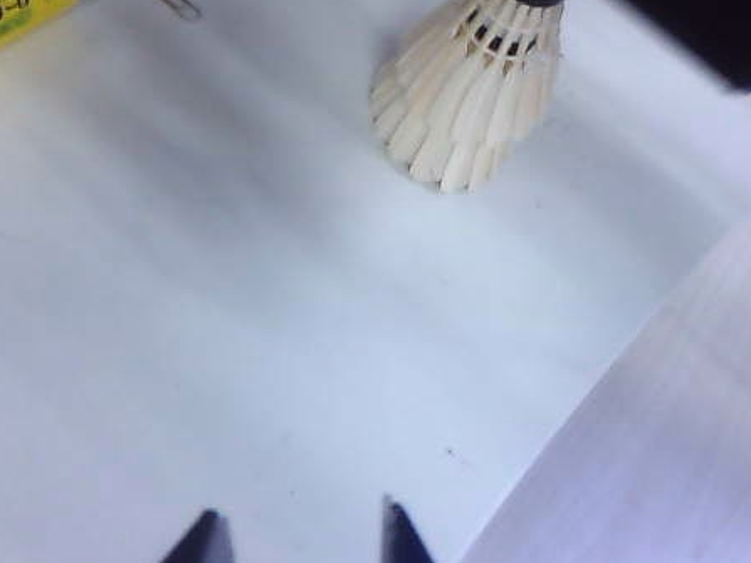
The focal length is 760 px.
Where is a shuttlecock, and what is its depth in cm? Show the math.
Position in the image: (466, 86)
Edges: (429, 16), (542, 116)
Apparent span = sqrt((542 - 429)^2 + (116 - 16)^2) = 151 px
Actual span: about 5.8 cm
Depth = focal length * actual span / apparent span = 760 * 5.8 / 151 = 29.2 cm
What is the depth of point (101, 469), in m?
0.222
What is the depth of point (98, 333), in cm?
23.9
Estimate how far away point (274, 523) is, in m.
0.229
